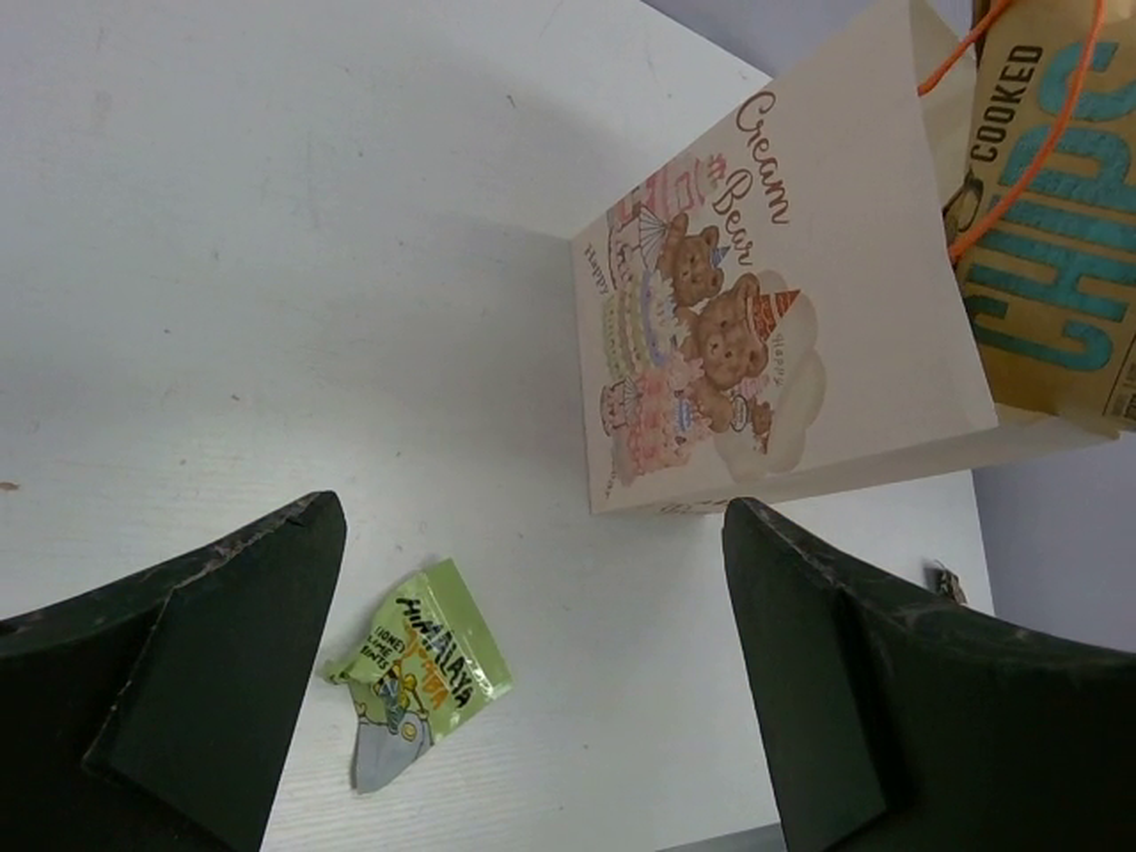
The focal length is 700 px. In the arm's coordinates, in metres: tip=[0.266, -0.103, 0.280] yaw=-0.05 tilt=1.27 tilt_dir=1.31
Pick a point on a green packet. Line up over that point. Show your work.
Green packet: at (428, 666)
Where the gripper would land: (257, 598)
Gap right in the image ≈ 0.096 m
Gap up in the image ≈ -0.033 m
Image right, in the arm's axes = (cos(yaw), sin(yaw)) = (cos(-0.05), sin(-0.05)) = (0.999, -0.050)
Image up, in the arm's axes = (-sin(yaw), cos(yaw)) = (0.050, 0.999)
Move = gap right × image right + gap up × image up = 0.096 × (0.999, -0.050) + (-0.033) × (0.050, 0.999) = (0.094, -0.038) m
Target = tip + move = (0.266, -0.103) + (0.094, -0.038) = (0.360, -0.141) m
Length of the move = √(0.094² + (-0.038)²) = 0.101 m
Lined up before moving (within 0.02 m)? 0.101 ≥ 0.02, so no
